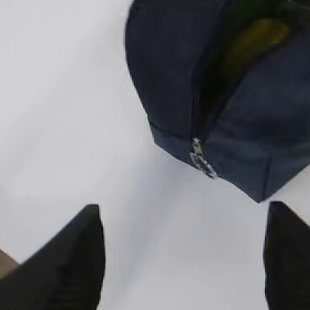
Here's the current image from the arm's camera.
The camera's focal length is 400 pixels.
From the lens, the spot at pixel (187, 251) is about thirty-eight centimetres away.
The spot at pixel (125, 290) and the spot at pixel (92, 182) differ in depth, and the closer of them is the spot at pixel (125, 290).
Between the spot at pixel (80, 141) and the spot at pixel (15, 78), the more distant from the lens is the spot at pixel (15, 78).
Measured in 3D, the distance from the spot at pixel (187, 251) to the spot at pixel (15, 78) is thirty-three centimetres.
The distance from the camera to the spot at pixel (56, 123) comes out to forty-nine centimetres.
